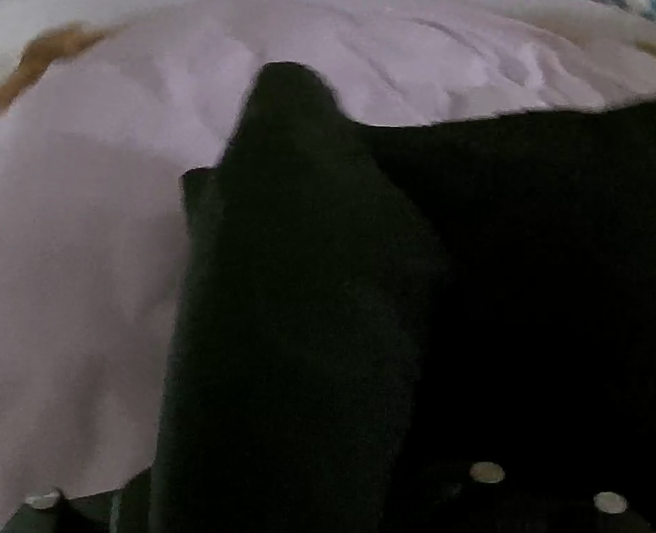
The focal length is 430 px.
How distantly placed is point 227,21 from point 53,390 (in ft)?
1.33

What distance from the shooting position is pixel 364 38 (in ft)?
1.35

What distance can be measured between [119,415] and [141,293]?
6.3 centimetres

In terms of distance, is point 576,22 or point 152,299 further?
point 576,22

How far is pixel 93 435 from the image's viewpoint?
0.509ft

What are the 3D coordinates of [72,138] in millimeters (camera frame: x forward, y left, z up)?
(285, 199, 101)

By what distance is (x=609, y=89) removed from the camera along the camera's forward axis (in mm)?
446

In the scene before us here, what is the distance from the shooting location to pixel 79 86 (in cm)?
33.5

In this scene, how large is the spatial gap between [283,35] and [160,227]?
276 mm

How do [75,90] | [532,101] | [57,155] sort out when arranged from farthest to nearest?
[532,101] > [75,90] > [57,155]

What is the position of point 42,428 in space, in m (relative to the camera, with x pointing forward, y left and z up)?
(0.153, 0.128, -0.071)

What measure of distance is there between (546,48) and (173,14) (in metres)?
0.49

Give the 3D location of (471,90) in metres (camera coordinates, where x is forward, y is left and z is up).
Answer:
(0.421, -0.154, 0.191)

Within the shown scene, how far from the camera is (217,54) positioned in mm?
363

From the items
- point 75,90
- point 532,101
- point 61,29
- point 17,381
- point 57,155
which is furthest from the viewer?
point 61,29

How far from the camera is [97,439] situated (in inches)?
6.07

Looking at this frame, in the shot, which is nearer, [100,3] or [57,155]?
[57,155]

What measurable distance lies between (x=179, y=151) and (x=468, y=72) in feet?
1.09

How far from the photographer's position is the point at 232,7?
0.43m

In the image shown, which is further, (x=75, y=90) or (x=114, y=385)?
(x=75, y=90)

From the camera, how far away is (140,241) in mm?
217

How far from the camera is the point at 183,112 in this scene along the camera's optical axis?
310 mm

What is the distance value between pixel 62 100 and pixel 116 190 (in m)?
0.17
